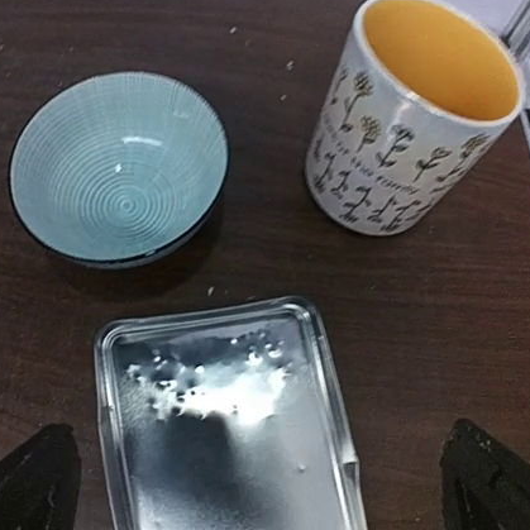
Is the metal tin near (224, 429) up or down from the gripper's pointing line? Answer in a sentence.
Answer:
In the end effector's frame, pointing straight at the metal tin near (224, 429) requires the gripper to move down.
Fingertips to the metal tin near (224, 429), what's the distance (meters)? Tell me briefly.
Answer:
0.125 m in a straight line.
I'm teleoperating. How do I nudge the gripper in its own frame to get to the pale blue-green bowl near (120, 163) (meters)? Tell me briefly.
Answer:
Looks like 0.079 m left, 0.022 m up and 0.174 m forward.
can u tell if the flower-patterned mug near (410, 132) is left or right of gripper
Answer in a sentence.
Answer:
I'd say right.
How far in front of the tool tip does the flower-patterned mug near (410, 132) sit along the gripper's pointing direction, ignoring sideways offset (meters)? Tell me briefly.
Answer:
0.108 m.
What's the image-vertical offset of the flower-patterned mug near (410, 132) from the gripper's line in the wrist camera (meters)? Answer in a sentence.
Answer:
Move 0.054 m up.
